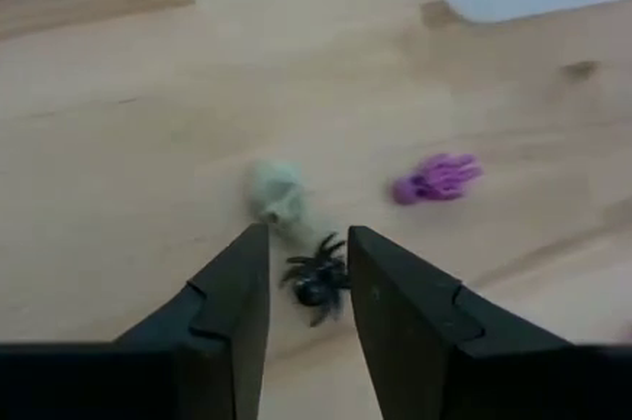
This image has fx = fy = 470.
(1) Which horizontal and vertical shift centers the end effector on the black spider near (316, 283) (centimeters)? Format: JSON Use signs: + is right and up.
Solution: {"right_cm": 0.8, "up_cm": -4.6}
(2) Would moving the gripper 10cm in its pointing direction leave it still before the beige skull near (276, 194)? Format: JSON
Solution: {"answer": false}
(3) aligned with the beige skull near (276, 194) within 0.9cm? Format: JSON
Solution: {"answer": false}
